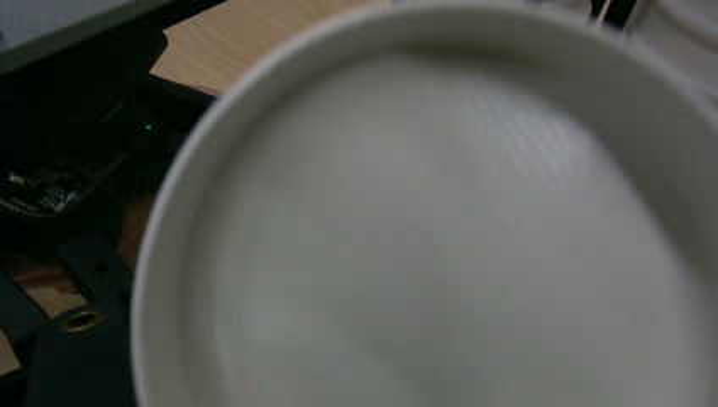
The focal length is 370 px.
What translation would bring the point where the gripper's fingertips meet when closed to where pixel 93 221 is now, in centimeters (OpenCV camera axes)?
(-8.4, -0.1, -0.8)

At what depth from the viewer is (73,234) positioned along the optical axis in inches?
3.88

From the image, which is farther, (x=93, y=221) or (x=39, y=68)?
(x=93, y=221)

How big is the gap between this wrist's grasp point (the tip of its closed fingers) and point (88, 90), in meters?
0.088

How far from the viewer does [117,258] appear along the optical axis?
99 mm

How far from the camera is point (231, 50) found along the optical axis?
0.351m

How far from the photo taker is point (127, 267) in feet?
0.325

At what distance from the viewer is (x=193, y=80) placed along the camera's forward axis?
0.332 m

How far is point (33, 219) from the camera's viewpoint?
0.295ft

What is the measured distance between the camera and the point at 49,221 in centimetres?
9.2

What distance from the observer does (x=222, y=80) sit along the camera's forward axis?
0.326m

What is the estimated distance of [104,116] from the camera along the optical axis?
0.365 ft

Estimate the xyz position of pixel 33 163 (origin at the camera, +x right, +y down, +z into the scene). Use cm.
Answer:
(-8.3, -1.0, 9.3)

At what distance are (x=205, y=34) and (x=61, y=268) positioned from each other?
343 millimetres

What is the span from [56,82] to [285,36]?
297mm

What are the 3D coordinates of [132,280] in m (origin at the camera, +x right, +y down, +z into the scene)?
(-0.060, 0.021, 0.098)

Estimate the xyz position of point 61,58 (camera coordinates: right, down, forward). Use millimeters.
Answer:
(-71, -34, 87)

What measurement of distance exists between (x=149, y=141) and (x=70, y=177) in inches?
0.96

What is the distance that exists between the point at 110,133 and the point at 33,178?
0.025 metres

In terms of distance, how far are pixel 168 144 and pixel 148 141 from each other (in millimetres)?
10
